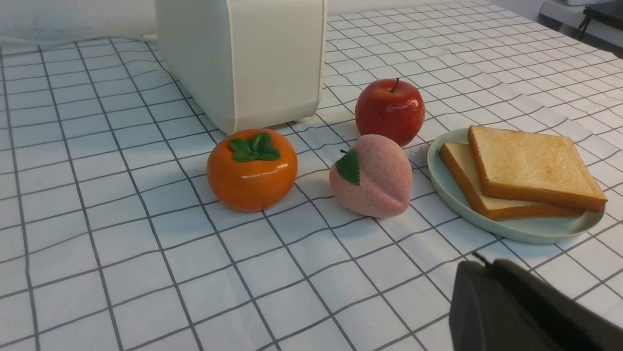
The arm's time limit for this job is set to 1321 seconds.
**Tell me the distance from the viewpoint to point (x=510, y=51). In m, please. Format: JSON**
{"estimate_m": 0.871}

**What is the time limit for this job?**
The time limit is 1321 seconds.

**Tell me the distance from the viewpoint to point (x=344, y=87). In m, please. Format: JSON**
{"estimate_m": 0.663}

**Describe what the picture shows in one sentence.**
A dark gripper at the lower right is near a white surface with a grid of dark lines, which holds an orange fruit with green leaves, a pinkish peach-like fruit, a red apple, a plate with two slices of bread, and a white box-like object at the back.

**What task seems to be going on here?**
Handling food items on a table

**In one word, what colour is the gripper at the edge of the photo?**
Black

